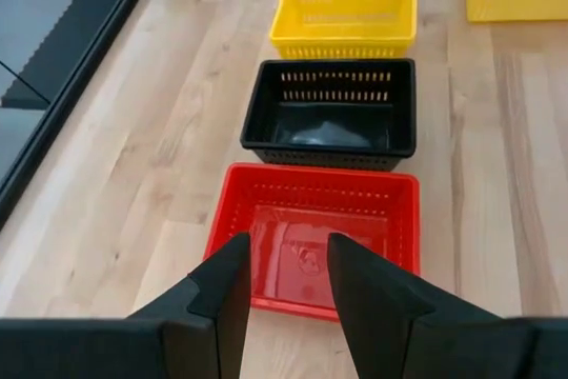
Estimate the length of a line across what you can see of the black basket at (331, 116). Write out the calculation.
Physical span ≈ 15.4 cm
Edges: (247, 114), (416, 114)
Apparent span = 416 − 247 = 169 px
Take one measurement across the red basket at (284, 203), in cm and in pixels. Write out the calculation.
Physical span ≈ 11.3 cm
Edges: (307, 316), (319, 168)
Apparent span = √((319 − 307)² + (316 − 168)²) = 148 px
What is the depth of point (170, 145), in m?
0.414
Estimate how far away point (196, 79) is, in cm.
46.3
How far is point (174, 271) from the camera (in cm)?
33.3
